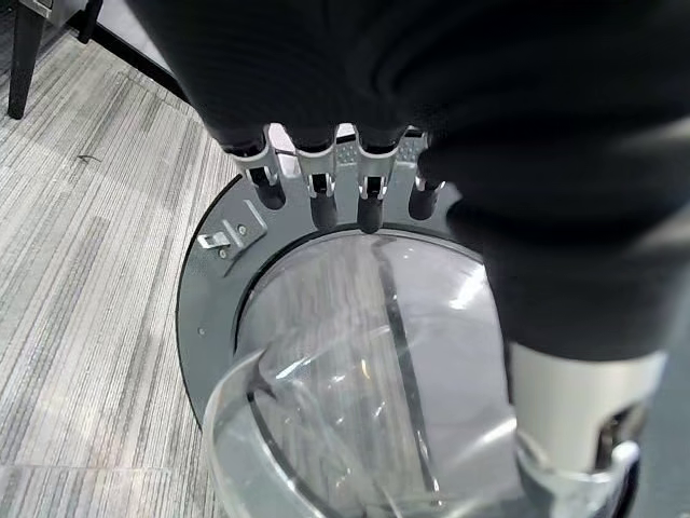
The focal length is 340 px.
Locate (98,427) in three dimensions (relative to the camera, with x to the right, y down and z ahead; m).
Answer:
(-0.331, 0.195, 0.440)

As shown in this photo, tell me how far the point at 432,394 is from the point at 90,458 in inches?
17.78

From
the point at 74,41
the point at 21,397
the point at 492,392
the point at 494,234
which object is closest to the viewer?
the point at 494,234

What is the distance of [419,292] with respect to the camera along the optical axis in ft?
0.748

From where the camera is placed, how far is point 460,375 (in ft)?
0.724

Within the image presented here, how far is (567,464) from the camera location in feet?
0.309

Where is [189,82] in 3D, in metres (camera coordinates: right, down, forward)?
(-0.030, -0.036, 0.063)

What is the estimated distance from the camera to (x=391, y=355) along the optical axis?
0.231 metres

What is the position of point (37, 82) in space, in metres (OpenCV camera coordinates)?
(-0.579, -0.359, 0.613)

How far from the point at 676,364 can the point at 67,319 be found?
0.648m

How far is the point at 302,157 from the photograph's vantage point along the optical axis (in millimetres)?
143

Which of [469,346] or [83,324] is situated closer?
[469,346]

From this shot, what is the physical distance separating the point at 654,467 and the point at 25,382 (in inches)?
24.26

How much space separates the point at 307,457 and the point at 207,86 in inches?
9.10

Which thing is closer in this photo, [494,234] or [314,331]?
[494,234]

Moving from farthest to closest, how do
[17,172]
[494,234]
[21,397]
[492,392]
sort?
1. [17,172]
2. [21,397]
3. [492,392]
4. [494,234]

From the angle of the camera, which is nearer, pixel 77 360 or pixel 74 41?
pixel 77 360

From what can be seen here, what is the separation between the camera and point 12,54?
22.22 inches

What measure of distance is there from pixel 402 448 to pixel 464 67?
22.7cm

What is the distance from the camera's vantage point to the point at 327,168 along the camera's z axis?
0.150m

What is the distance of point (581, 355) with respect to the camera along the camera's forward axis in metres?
0.064

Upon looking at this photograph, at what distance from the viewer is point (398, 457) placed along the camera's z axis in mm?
223

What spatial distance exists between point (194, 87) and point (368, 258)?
167 millimetres
